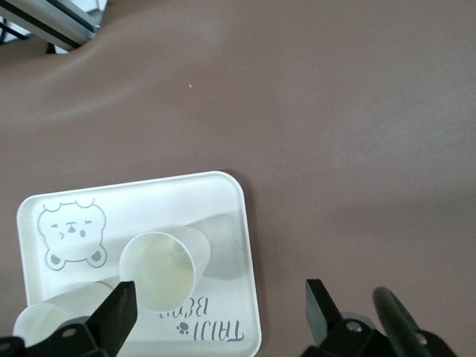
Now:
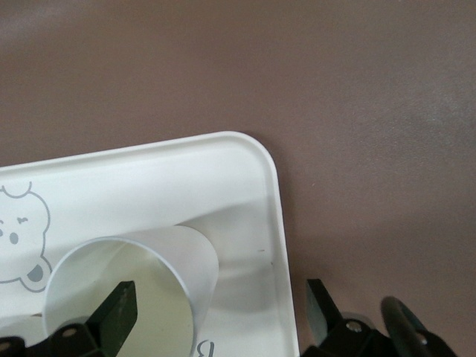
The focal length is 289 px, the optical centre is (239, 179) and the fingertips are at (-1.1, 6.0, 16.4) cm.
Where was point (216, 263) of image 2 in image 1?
[209, 249]
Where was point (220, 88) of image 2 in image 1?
[211, 143]
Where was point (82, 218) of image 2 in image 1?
[126, 221]
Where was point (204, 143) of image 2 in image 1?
[200, 177]
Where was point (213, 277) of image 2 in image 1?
[207, 256]
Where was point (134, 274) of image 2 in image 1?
[160, 255]
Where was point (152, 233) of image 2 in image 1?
[170, 231]
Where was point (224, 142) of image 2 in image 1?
[212, 177]
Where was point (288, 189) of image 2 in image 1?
[251, 204]
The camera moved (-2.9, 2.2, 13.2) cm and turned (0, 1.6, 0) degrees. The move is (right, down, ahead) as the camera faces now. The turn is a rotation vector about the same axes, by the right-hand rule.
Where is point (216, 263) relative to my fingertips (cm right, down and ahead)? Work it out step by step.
Match in image 1: (209, 249)
Lens distortion: small, but the shift is too small to rely on once the turn is undone
Estimated depth: about 19.9 cm
Right of the camera = (x - centre x) * depth / focal length = (216 - 239) * 19.9 / 289 = -1.6 cm
Down from the camera = (y - centre y) * depth / focal length = (263 - 179) * 19.9 / 289 = 5.8 cm
From the fingertips = (right, down, depth) - fingertips = (-1.6, 5.8, 19.9) - (-1.1, 6.0, 16.4) = (-0.5, -0.2, 3.5) cm
Would closing now pinch that exact spot? no
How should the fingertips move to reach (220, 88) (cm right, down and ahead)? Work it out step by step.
Match in image 1: (211, 143)
Lens distortion: small
With the camera's turn undone = (211, 143) rotated by (0, -1.6, 0) degrees = (203, 143)
Disparity in y = 143 - 88 = 55 px
Pixels from centre = 143 - 179 = -36 px
Depth = (focal length * move down - pixels from centre * move ahead) / disparity = (289 * 2.2 - (-36) * 13.2) / 55 = (635.8 - (-475.2)) / 55 = 1111 / 55 = 20.2 cm
Right of the camera = (x - centre x) * depth / focal length = (220 - 239) * 20.2 / 289 = -1.3 cm
Down from the camera = (y - centre y) * depth / focal length = (88 - 179) * 20.2 / 289 = -6.4 cm
From the fingertips = (right, down, depth) - fingertips = (-1.3, -6.4, 20.2) - (-1.1, 6.0, 16.4) = (-0.2, -12.4, 3.8) cm
Would closing now pinch that exact spot? no
